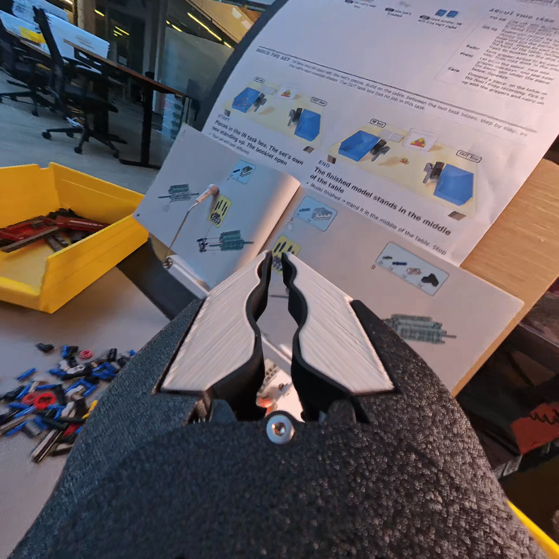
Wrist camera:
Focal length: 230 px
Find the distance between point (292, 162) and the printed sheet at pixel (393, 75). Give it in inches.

4.2 inches

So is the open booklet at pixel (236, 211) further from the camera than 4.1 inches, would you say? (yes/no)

yes

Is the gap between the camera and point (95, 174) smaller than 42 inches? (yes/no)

no

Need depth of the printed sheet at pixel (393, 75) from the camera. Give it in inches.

7.8 inches

